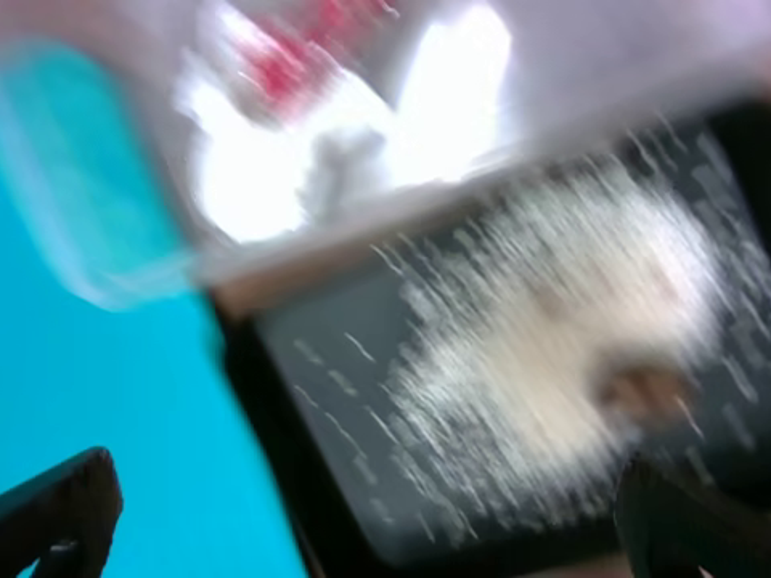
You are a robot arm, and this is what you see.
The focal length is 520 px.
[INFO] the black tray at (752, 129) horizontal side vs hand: Right.
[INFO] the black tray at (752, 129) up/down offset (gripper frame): Up: 4.0 cm.
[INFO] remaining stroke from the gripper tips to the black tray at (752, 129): 16.7 cm.
